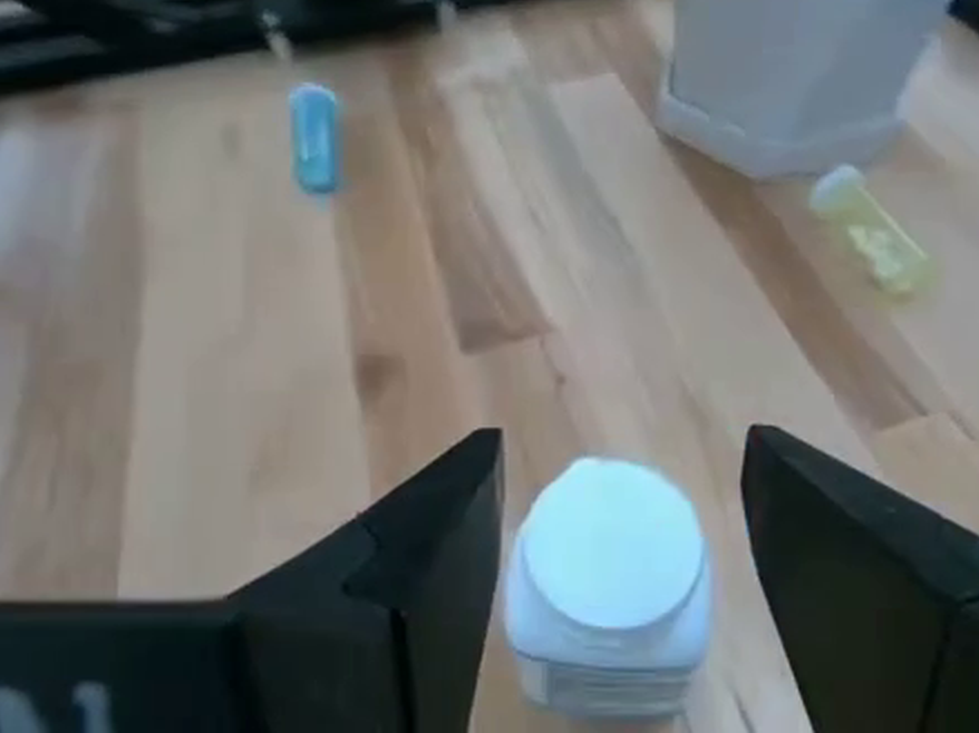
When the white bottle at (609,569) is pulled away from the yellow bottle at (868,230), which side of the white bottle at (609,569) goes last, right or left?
right
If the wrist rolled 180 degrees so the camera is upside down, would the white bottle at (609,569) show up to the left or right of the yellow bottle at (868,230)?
right
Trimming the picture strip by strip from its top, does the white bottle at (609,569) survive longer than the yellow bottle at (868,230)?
yes
